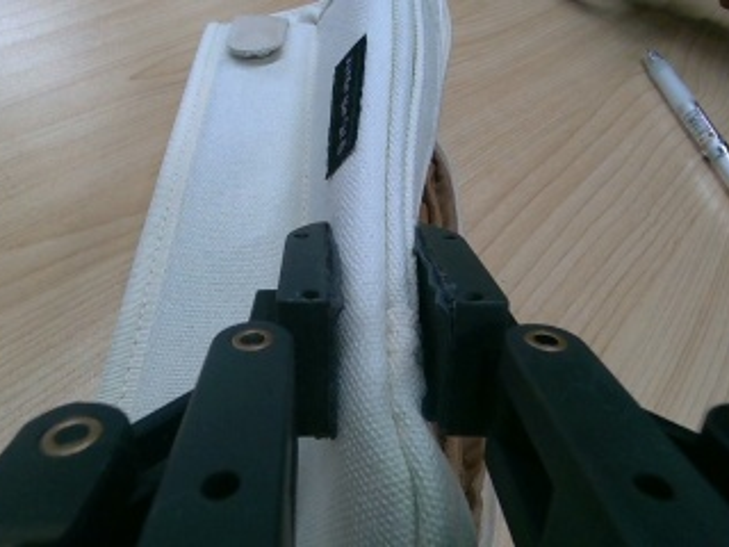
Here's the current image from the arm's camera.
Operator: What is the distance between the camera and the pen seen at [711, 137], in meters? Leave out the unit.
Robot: 0.293
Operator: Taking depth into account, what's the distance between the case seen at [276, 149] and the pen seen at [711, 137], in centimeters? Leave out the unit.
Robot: 25.4
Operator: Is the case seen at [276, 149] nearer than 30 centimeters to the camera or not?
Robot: Yes
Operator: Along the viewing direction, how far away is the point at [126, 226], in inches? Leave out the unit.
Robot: 7.2
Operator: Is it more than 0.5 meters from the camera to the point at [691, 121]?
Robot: No
